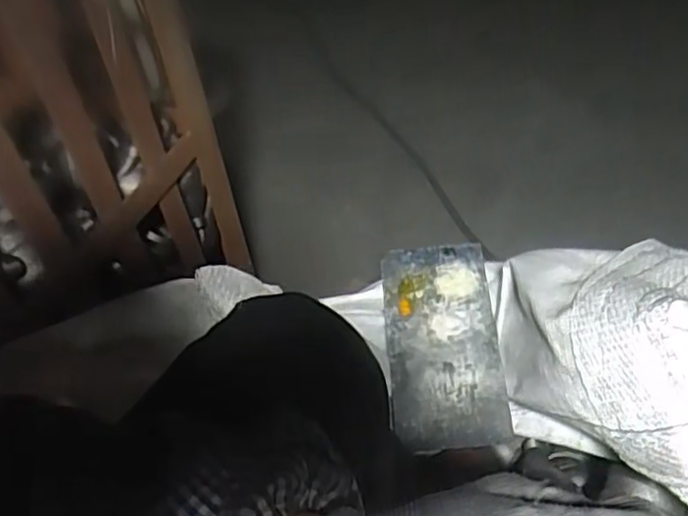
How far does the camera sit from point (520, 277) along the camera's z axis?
25.73 inches

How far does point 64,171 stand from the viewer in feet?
2.82

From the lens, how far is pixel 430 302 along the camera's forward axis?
0.73 meters

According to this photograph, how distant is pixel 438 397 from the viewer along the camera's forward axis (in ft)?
2.24

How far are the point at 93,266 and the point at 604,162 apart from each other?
3.895 ft

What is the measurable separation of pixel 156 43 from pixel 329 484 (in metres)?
0.83

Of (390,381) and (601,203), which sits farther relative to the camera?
(601,203)

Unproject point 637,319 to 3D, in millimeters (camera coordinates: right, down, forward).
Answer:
(234, 49, 529)

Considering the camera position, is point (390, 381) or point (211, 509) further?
point (390, 381)

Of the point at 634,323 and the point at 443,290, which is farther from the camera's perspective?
the point at 443,290

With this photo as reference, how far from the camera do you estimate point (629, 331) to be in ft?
1.76

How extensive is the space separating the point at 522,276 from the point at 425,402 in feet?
0.52

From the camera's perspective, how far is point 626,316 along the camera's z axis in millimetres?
540

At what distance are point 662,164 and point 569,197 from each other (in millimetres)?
218

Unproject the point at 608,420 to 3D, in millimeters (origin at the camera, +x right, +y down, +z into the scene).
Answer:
(226, 139, 567)

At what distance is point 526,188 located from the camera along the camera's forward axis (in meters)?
1.63

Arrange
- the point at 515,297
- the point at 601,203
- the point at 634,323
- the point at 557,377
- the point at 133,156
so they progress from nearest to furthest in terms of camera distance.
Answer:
the point at 634,323
the point at 557,377
the point at 515,297
the point at 133,156
the point at 601,203

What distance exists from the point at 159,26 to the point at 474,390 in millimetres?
633

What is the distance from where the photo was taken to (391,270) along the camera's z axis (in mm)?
762

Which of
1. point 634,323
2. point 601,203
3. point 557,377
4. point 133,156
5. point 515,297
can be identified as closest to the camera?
point 634,323

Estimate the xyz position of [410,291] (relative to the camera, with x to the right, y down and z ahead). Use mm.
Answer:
(74, 37, 741)

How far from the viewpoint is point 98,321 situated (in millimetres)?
643

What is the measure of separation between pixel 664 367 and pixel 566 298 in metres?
0.12
